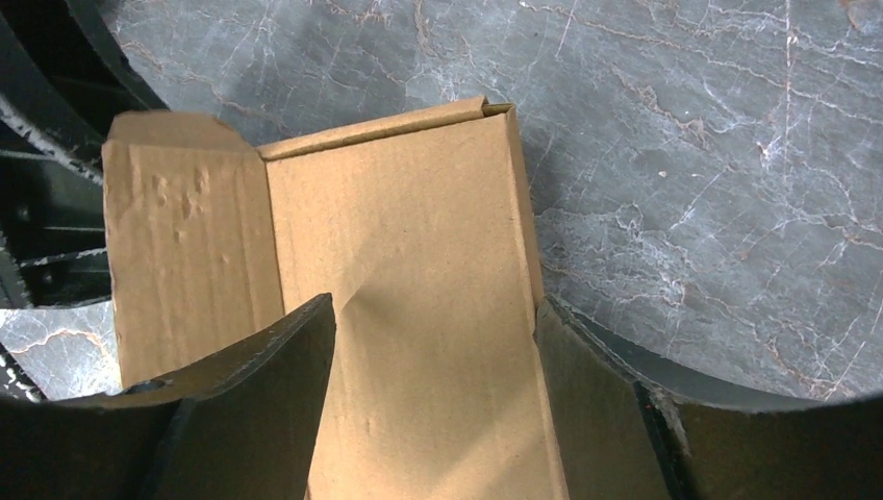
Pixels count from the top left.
<question>How far ahead, along the approach direction, is the cardboard at [372, 213] from the gripper fingers? [millimetres] Just the number.</question>
<answer>28</answer>
<question>Do we move right or left to line up with the cardboard at [372, 213]?</question>
<answer>left</answer>
